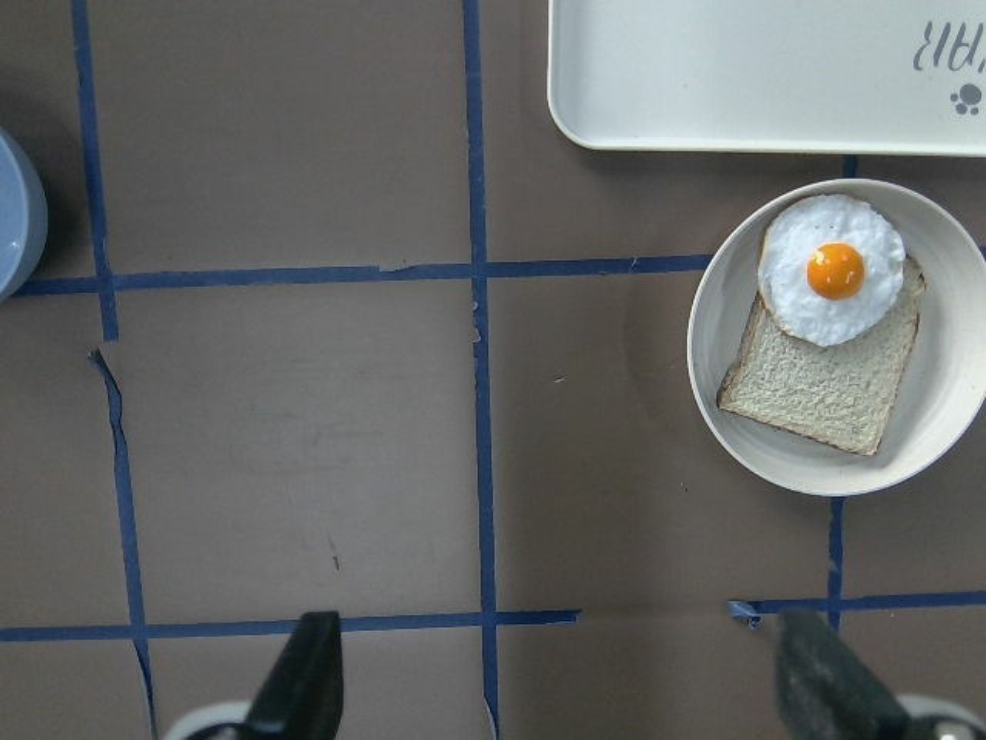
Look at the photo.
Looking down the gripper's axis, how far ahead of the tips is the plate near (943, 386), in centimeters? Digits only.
31.5
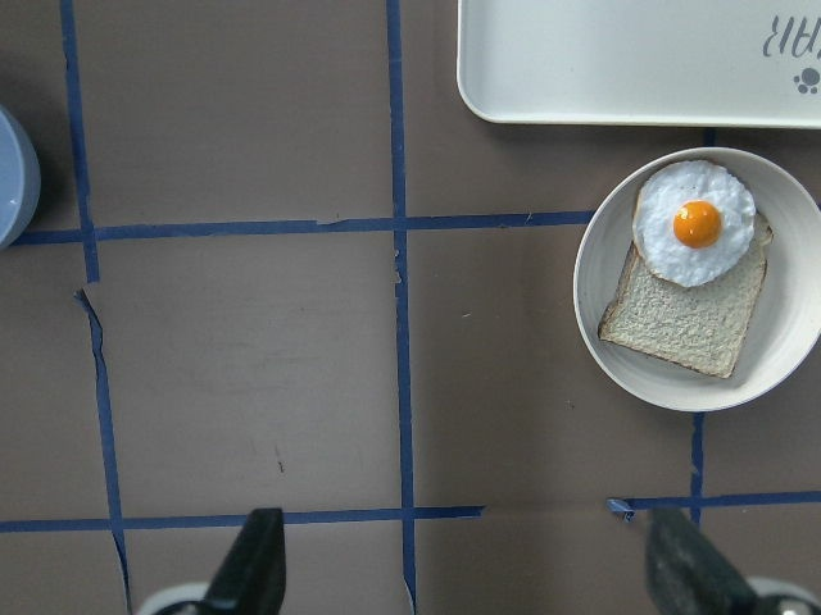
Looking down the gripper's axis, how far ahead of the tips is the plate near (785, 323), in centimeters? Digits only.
31.4
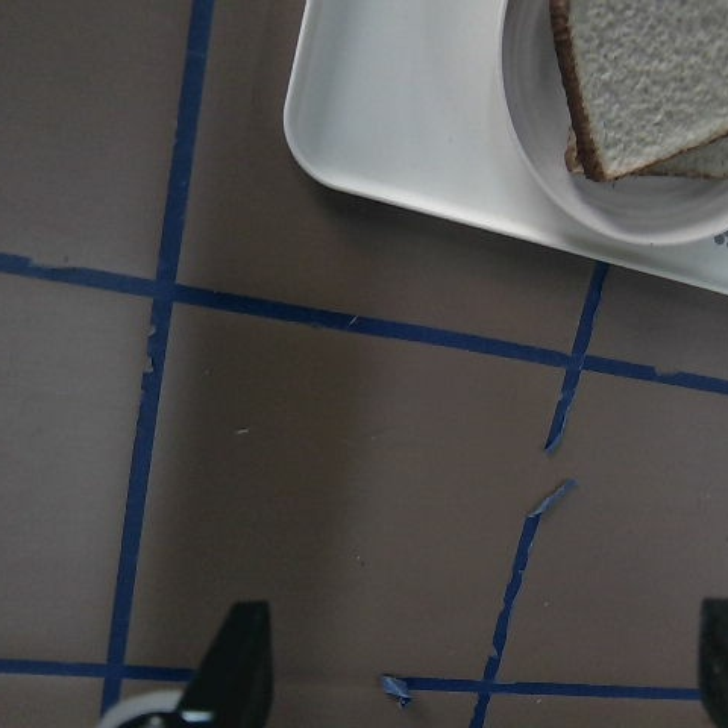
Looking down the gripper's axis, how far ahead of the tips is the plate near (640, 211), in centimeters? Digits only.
26.2
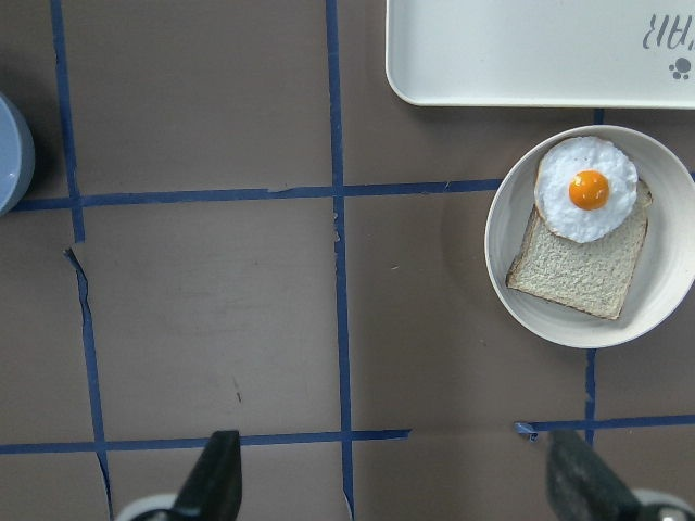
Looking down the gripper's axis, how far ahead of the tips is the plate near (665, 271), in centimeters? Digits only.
31.5
